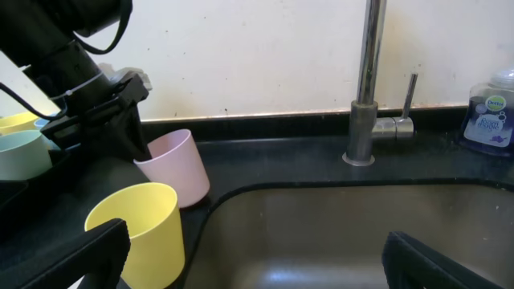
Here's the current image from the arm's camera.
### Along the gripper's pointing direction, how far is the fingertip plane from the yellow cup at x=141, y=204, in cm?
13.6

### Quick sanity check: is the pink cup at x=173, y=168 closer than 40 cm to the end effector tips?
yep

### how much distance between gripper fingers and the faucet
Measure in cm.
33.6

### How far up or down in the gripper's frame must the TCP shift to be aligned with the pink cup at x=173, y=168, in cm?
down 8.7

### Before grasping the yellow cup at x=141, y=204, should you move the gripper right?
nope

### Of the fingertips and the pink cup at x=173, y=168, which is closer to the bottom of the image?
the fingertips

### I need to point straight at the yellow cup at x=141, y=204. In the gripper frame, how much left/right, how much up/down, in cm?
left 12.0, down 10.2

